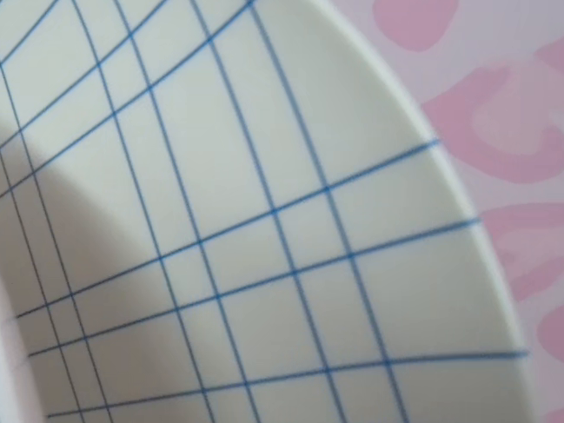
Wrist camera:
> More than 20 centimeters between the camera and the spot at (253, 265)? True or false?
False.
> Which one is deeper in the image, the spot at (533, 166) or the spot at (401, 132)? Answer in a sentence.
Ranking the spot at (401, 132) and the spot at (533, 166) by depth, the farther comes out as the spot at (533, 166).
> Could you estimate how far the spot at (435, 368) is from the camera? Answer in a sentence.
The depth of the spot at (435, 368) is 10.8 centimeters.
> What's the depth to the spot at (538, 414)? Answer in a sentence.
The camera's distance to the spot at (538, 414) comes out to 10.2 centimeters.
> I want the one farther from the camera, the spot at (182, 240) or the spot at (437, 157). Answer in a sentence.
Of the two, the spot at (182, 240) and the spot at (437, 157), the farther is the spot at (182, 240).
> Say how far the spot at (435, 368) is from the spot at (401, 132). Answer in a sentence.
The distance from the spot at (435, 368) to the spot at (401, 132) is 3.6 centimeters.
